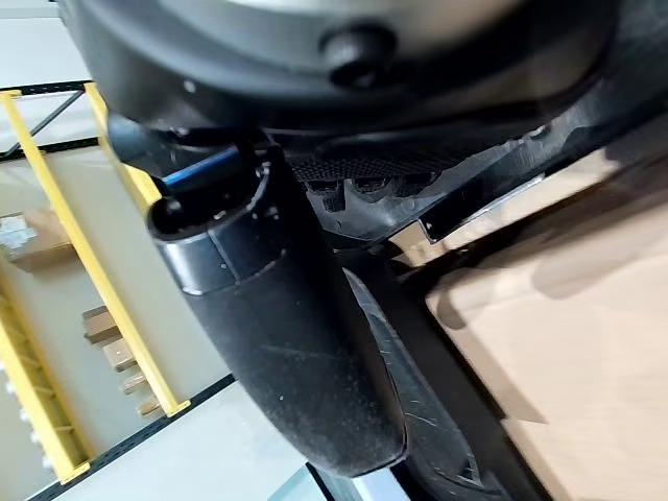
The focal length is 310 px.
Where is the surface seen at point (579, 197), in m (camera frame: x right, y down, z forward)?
(0.116, -0.030, 0.148)

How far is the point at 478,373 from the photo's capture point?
21.3 centimetres

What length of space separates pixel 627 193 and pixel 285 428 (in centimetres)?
16.4

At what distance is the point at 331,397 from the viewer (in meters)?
0.063

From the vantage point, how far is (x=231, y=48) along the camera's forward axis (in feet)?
0.139

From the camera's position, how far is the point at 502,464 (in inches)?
7.86

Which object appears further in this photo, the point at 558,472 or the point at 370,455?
the point at 558,472

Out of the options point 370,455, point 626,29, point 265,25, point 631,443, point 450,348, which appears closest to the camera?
point 265,25

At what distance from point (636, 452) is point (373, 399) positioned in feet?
0.622

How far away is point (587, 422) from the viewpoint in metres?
0.174

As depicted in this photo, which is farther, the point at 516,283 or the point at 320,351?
the point at 516,283

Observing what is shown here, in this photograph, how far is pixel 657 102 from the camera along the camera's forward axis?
111 millimetres

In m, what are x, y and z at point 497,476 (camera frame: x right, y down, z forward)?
(0.103, 0.135, 0.197)

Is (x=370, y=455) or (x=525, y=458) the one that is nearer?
(x=370, y=455)

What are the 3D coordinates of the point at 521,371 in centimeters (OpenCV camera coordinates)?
(11.4, 6.7, 19.1)

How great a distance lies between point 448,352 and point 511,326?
0.052 metres

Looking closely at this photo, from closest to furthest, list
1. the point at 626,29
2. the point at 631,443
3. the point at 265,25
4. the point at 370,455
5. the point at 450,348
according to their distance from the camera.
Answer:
1. the point at 265,25
2. the point at 370,455
3. the point at 626,29
4. the point at 631,443
5. the point at 450,348

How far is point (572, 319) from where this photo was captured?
15.8cm

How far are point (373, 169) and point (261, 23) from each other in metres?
0.040

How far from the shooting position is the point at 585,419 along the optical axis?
0.572 ft

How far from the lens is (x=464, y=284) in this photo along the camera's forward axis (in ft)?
0.640

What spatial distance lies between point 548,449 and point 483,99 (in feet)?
0.767

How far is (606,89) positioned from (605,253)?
66 millimetres
